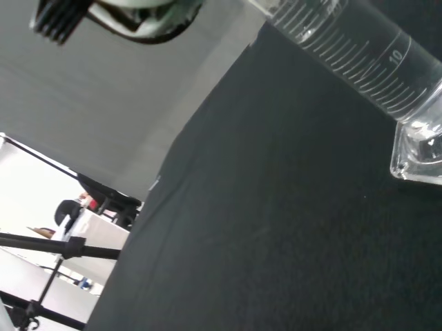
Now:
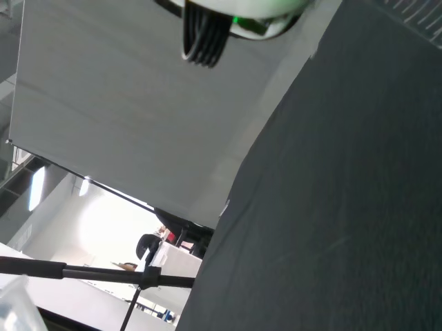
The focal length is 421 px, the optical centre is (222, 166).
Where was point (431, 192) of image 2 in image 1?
[341, 199]
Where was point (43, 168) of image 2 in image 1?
out of view
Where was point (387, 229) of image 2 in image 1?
[303, 225]
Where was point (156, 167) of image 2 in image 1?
[83, 133]
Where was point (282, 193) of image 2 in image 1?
[215, 178]
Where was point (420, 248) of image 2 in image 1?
[327, 245]
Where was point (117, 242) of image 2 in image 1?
[33, 206]
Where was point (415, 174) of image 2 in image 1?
[330, 182]
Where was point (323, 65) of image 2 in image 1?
[261, 58]
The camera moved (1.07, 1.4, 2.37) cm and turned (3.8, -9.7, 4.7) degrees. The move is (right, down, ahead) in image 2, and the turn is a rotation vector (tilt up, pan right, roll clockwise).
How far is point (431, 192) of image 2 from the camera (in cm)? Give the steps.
Match in image 1: (341, 199)
Lens distortion: small
Without the rotation = (341, 199) rotated by (-3.8, 9.7, -4.7) degrees = (428, 217)
Shift in y = 217 - 192 = 25 px
Pixels from centre = 217 - 166 = 51 px
Depth = (focal length * move down - pixels from centre * move ahead) / shift = (421 * 1.4 - 51 * 2.37) / 25 = (589.4 - 120.87) / 25 = 468.53 / 25 = 18.7 cm
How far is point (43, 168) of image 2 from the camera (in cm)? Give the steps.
Match in image 1: out of view, so can't triangulate
Estimated depth ≈ 612.0 cm
